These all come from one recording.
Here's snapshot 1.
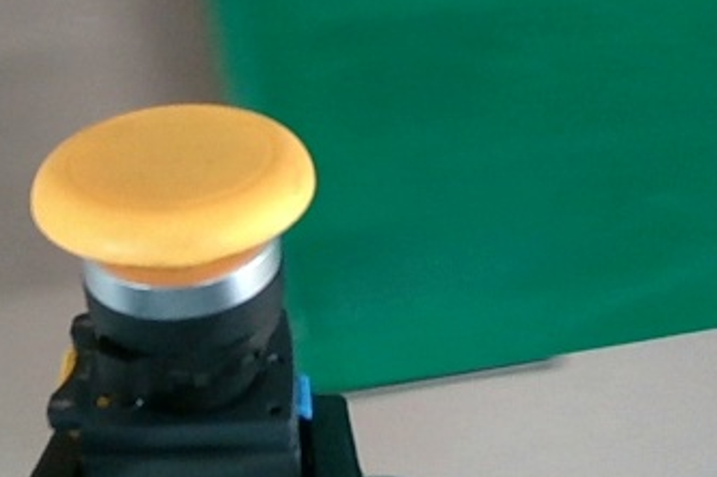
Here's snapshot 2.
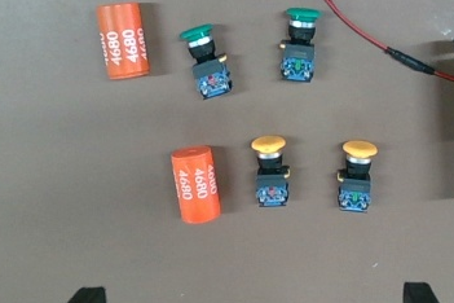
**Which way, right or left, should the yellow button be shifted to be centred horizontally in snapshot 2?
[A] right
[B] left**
[B] left

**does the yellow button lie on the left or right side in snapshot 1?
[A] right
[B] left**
[B] left

